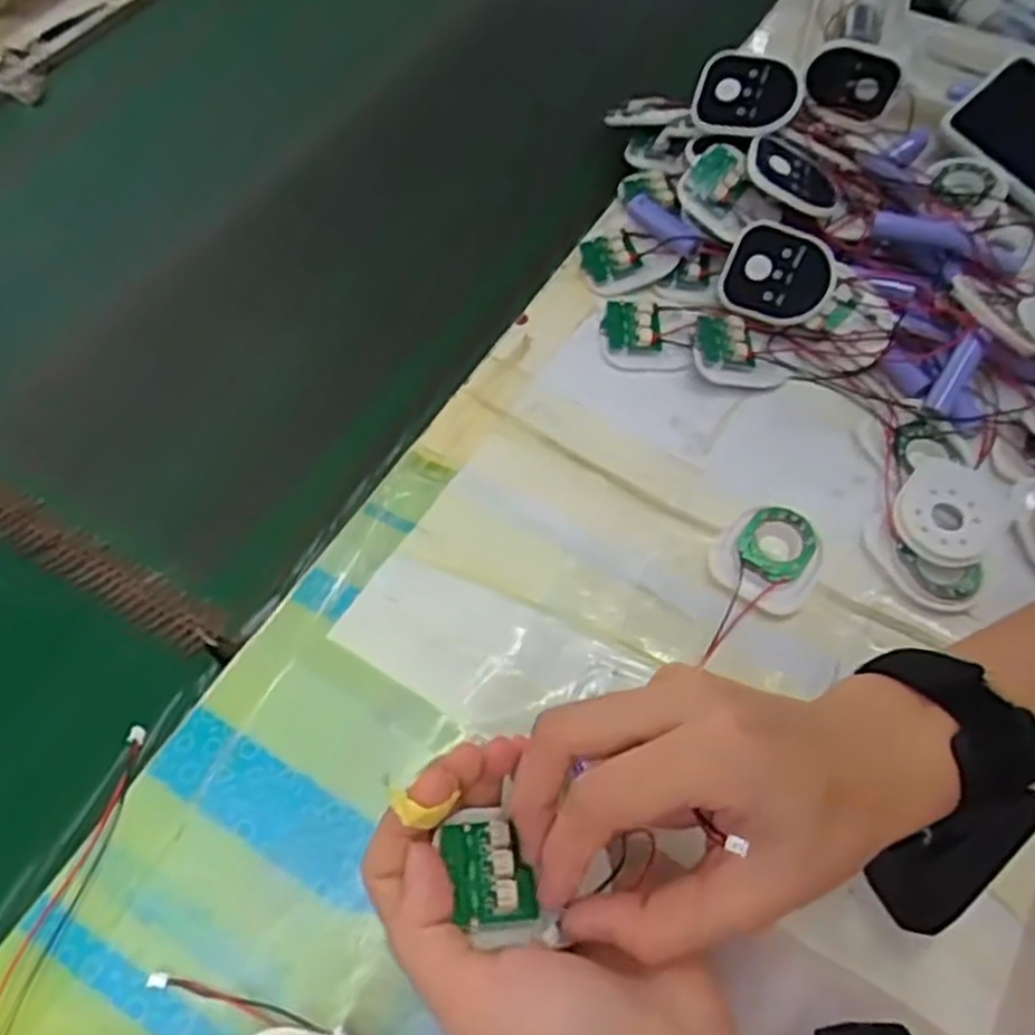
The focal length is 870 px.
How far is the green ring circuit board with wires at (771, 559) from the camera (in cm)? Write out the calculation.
Endpoints: (720, 534), (813, 586)
Physical size ≈ 5.0 cm
Size in the image = √((813 − 720)² + (586 − 534)²) = 107 px
Depth = focal length × physical size ÷ size in the image = 870 × 5.0 ÷ 107 = 40.7 cm
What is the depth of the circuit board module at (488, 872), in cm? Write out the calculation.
Endpoints: (470, 812), (495, 928)
Physical size ≈ 3.8 cm
Size in the image = √((495 − 470)² + (928 − 812)²) = 119 px
Depth = focal length × physical size ÷ size in the image = 870 × 3.8 ÷ 119 = 27.8 cm
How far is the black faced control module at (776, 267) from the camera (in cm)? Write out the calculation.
Endpoints: (727, 257), (830, 295)
Physical size ≈ 5.9 cm
Size in the image = √((830 − 727)² + (295 − 257)²) = 110 px
Depth = focal length × physical size ÷ size in the image = 870 × 5.9 ÷ 110 = 46.7 cm
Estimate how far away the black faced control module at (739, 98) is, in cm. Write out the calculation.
Endpoints: (692, 98), (803, 97)
Physical size ≈ 6.1 cm
Size in the image = √((803 − 692)² + (98 − 97)²) = 111 px
Depth = focal length × physical size ÷ size in the image = 870 × 6.1 ÷ 111 = 47.8 cm
